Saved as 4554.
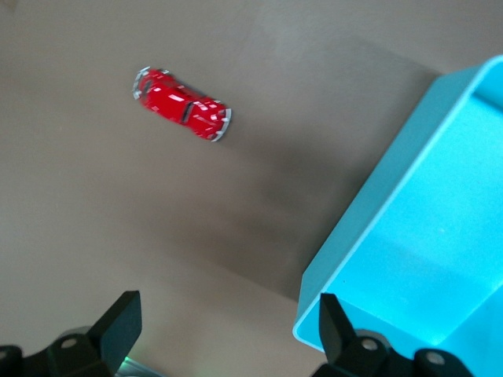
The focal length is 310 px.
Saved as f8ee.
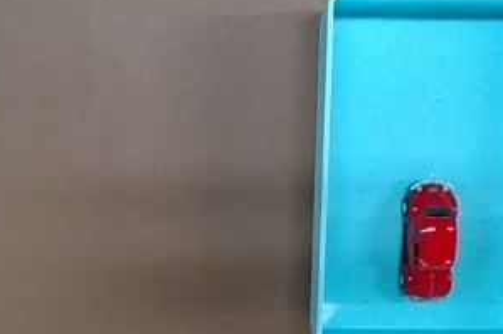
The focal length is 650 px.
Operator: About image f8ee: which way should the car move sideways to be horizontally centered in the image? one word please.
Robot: left
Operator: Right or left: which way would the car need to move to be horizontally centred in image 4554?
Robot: right
